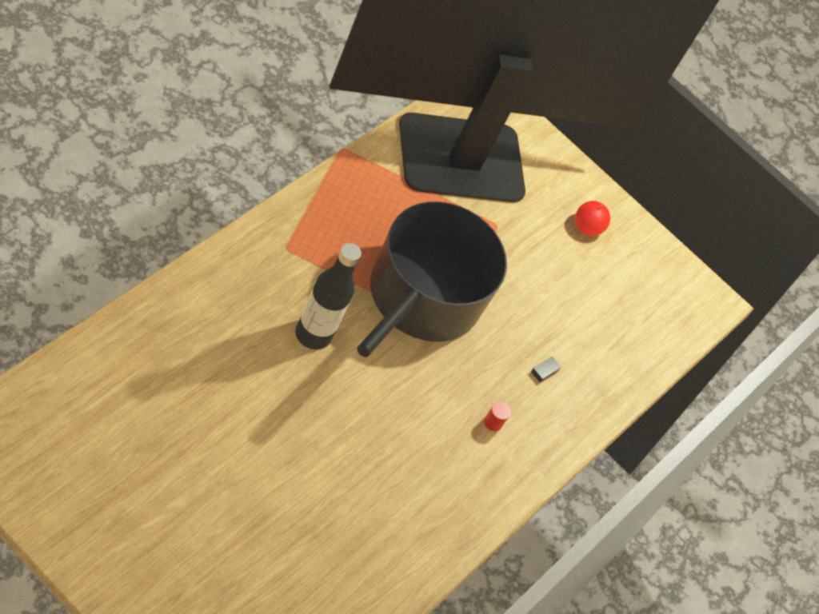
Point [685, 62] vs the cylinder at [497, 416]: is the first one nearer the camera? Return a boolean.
false
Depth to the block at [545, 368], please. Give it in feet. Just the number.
9.1
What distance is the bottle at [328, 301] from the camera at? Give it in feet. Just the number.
8.4
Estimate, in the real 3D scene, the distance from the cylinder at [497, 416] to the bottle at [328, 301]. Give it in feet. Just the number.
1.1
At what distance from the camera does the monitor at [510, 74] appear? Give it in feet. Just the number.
9.0
